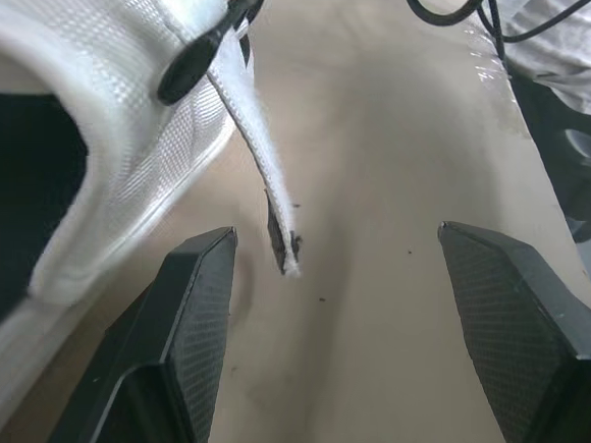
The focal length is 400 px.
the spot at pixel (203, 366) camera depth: 7.1 cm
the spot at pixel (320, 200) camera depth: 18.0 cm
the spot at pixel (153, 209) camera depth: 13.2 cm
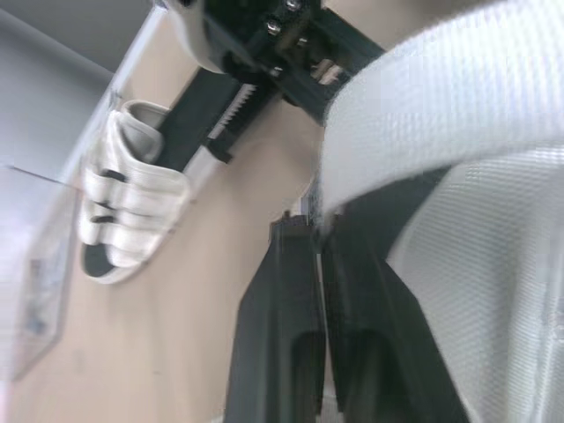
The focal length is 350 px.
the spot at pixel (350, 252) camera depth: 6.8 cm
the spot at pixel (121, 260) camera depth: 31.2 cm
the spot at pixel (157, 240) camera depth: 31.4 cm
